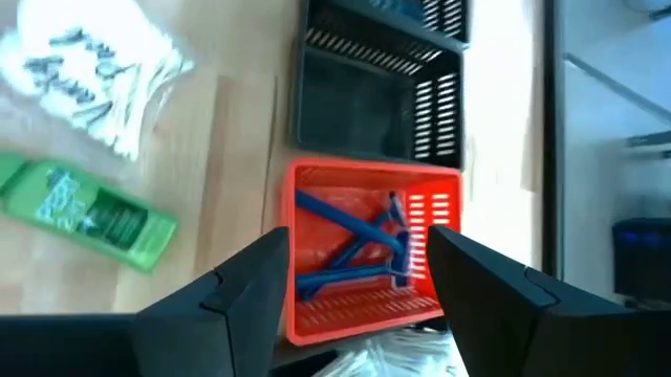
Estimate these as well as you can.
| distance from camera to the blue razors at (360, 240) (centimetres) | 28.4 |
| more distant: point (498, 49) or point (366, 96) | point (498, 49) |
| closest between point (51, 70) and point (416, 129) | point (51, 70) |
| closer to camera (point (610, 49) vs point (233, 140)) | point (233, 140) |
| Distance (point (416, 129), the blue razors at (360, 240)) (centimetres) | 12.2 |
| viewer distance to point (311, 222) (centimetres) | 27.2 |
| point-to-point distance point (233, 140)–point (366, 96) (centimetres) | 12.8 |
